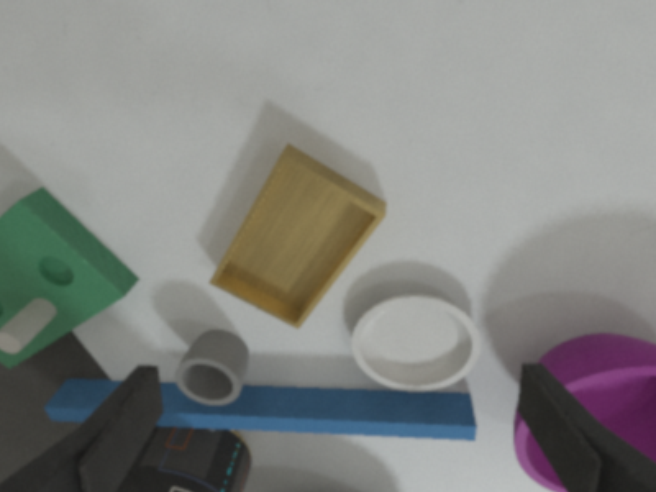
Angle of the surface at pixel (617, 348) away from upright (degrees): 22
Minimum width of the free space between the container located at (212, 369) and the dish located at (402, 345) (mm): 51
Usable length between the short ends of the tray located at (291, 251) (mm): 63
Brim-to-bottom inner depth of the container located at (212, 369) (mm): 15
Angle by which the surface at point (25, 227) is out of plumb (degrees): 90
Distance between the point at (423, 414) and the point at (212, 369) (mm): 104
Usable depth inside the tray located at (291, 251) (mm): 8
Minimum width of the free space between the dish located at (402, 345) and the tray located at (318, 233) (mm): 19
